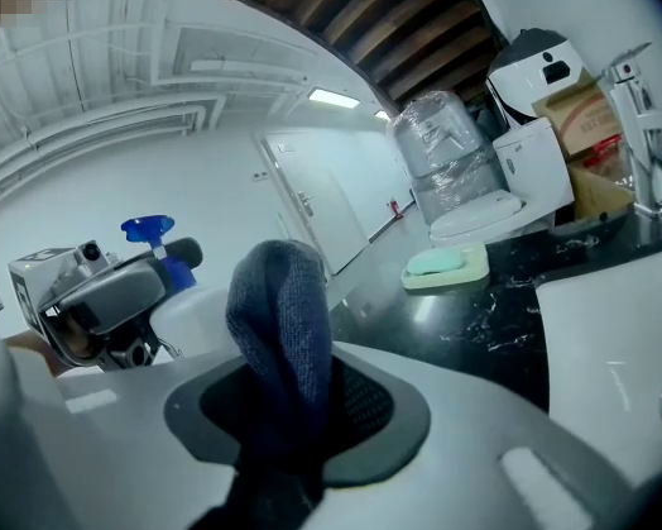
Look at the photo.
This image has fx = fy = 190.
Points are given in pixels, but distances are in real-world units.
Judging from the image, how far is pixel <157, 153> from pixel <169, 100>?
about 0.53 metres

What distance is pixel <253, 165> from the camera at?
about 1.83 metres

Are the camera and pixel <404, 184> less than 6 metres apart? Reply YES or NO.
YES

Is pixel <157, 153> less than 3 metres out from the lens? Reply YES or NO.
YES

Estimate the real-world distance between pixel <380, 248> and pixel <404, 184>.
about 2.66 metres

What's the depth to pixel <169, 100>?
about 0.86 metres

